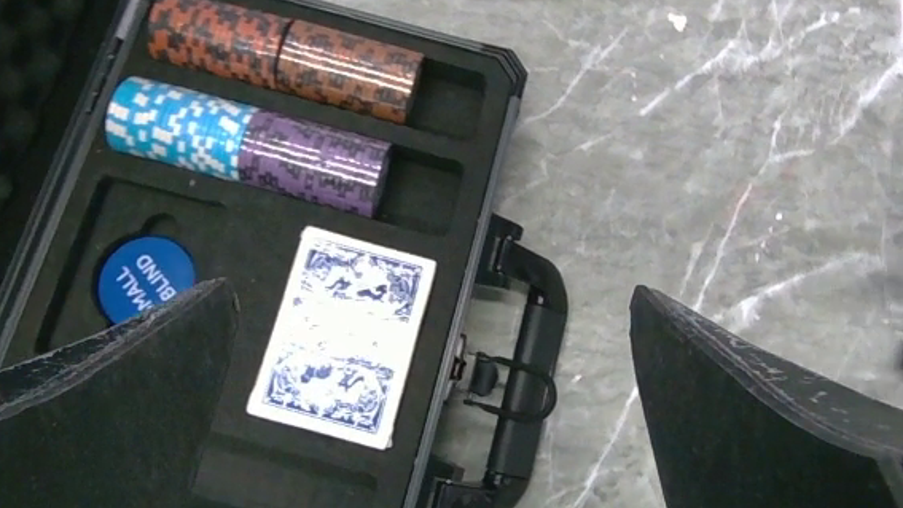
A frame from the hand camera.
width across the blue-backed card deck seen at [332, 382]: 0.07 m
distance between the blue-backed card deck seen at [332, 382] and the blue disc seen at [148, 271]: 0.11 m
